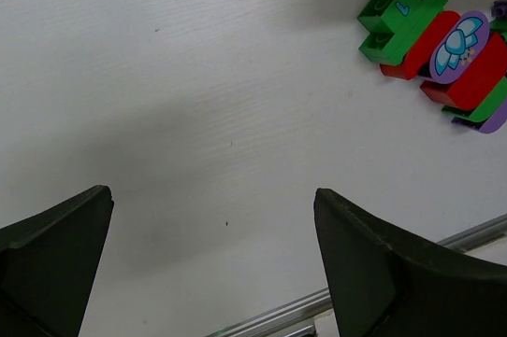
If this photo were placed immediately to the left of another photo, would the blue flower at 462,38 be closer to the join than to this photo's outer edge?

Yes

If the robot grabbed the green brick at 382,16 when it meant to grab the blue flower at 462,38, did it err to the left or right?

Left

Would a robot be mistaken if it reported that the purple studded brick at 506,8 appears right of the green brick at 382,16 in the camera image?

No

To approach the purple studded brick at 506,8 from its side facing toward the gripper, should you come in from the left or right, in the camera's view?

Left

